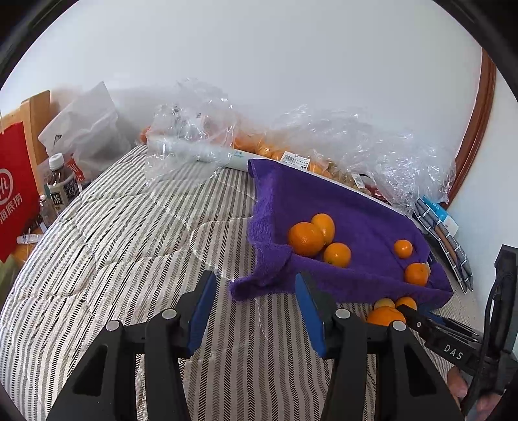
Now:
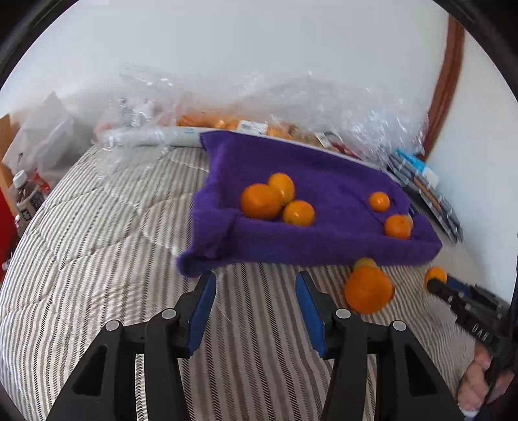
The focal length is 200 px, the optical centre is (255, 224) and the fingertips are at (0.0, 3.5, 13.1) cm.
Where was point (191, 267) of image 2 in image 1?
[243, 293]
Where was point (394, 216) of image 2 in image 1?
[415, 264]
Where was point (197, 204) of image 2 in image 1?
[254, 234]
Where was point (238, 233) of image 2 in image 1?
[291, 268]
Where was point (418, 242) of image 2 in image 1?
[433, 289]
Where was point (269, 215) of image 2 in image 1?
[313, 253]
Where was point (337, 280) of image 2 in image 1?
[360, 315]
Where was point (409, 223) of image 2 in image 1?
[427, 271]
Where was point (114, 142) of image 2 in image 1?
[166, 151]
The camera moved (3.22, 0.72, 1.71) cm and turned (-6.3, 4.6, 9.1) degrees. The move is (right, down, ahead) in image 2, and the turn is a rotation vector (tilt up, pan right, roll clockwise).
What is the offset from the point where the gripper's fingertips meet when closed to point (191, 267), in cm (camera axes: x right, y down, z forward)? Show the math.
Same point in image 1: (243, 293)
Lens distortion: too large to triangulate
Depth by eye ~ 14.0 cm
Right of the camera ~ -4.8 cm
Down from the camera ~ 3.2 cm
From the fingertips = (right, down, depth) - fingertips = (-4.8, 3.2, 14.0) - (0.0, 3.5, 13.1) = (-4.8, -0.3, 0.9) cm
Is that point where the fingertips would close? maybe
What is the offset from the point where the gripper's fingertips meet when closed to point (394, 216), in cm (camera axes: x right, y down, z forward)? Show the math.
Same point in image 1: (415, 264)
Lens distortion: too large to triangulate
Depth by eye ~ 22.4 cm
Right of the camera ~ 19.0 cm
Down from the camera ~ -1.0 cm
From the fingertips = (right, down, depth) - fingertips = (19.0, -1.0, 22.4) - (0.0, 3.5, 13.1) = (19.0, -4.5, 9.3) cm
Is that point where the fingertips would close? no
